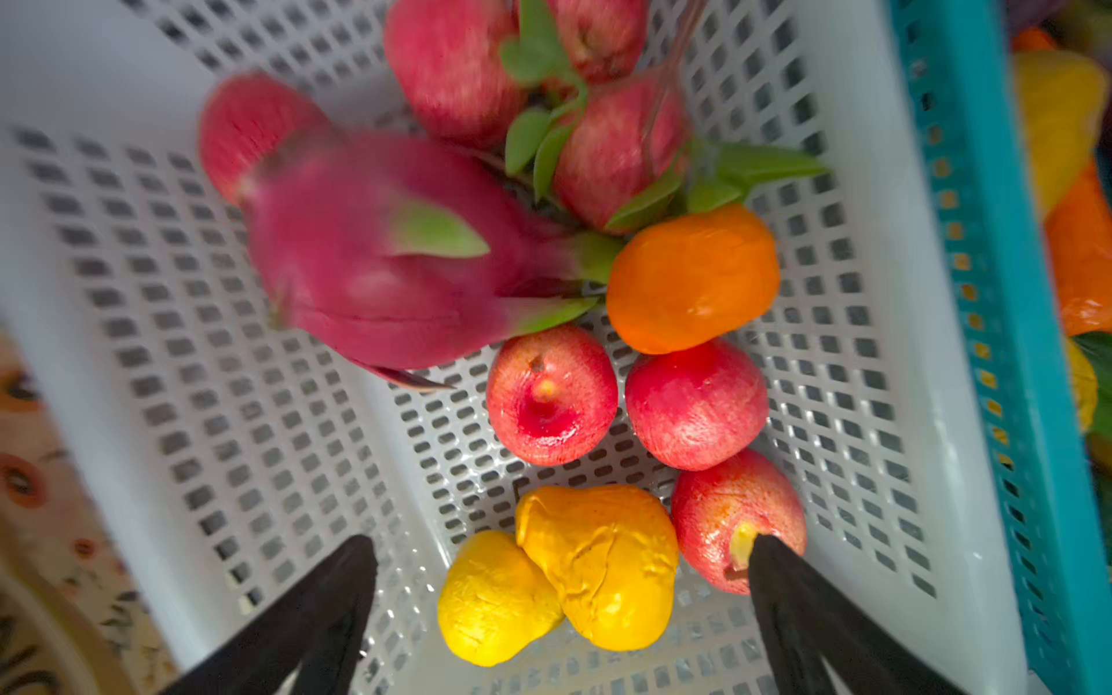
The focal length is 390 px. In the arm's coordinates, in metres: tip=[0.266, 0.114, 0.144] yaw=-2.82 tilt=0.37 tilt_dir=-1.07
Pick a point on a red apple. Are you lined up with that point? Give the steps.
Red apple: pixel (550, 384)
Going straight down, the gripper lands at: (568, 443)
Offset right in the picture ≈ -0.008 m
Offset up in the picture ≈ 0.023 m
Picture right, in the arm's axes = (cos(yaw), sin(yaw)) = (cos(-2.82), sin(-2.82)) = (-0.949, -0.316)
Picture up, in the arm's axes = (-sin(yaw), cos(yaw)) = (0.316, -0.949)
Move = offset right × picture right + offset up × picture up = -0.008 × (-0.949, -0.316) + 0.023 × (0.316, -0.949) = (0.015, -0.019) m
New position = tip + move = (0.266, 0.114) + (0.015, -0.019) = (0.281, 0.095) m
Length of the move = √(0.015² + (-0.019)²) = 0.024 m
Lined up (within 0.02 m)? 0.024 ≥ 0.02, so no
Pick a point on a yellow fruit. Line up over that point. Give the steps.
Yellow fruit: pixel (500, 606)
Going straight down, the gripper lands at: (568, 443)
Offset right in the picture ≈ -0.033 m
Offset up in the picture ≈ -0.079 m
Picture right, in the arm's axes = (cos(yaw), sin(yaw)) = (cos(-2.82), sin(-2.82)) = (-0.949, -0.316)
Picture up, in the arm's axes = (-sin(yaw), cos(yaw)) = (0.316, -0.949)
Move = offset right × picture right + offset up × picture up = -0.033 × (-0.949, -0.316) + (-0.079) × (0.316, -0.949) = (0.006, 0.085) m
New position = tip + move = (0.266, 0.114) + (0.006, 0.085) = (0.272, 0.199) m
Length of the move = √(0.006² + 0.085²) = 0.085 m
Lined up before moving (within 0.02 m)? 0.085 ≥ 0.02, so no
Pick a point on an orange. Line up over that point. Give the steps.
Orange: pixel (697, 271)
Going straight down, the gripper lands at: (568, 443)
Offset right in the picture ≈ 0.042 m
Offset up in the picture ≈ 0.065 m
Picture right, in the arm's axes = (cos(yaw), sin(yaw)) = (cos(-2.82), sin(-2.82)) = (-0.949, -0.316)
Picture up, in the arm's axes = (-sin(yaw), cos(yaw)) = (0.316, -0.949)
Move = offset right × picture right + offset up × picture up = 0.042 × (-0.949, -0.316) + 0.065 × (0.316, -0.949) = (-0.019, -0.075) m
New position = tip + move = (0.266, 0.114) + (-0.019, -0.075) = (0.247, 0.039) m
Length of the move = √((-0.019)² + (-0.075)²) = 0.077 m
Lined up before moving (within 0.02 m)? 0.077 ≥ 0.02, so no
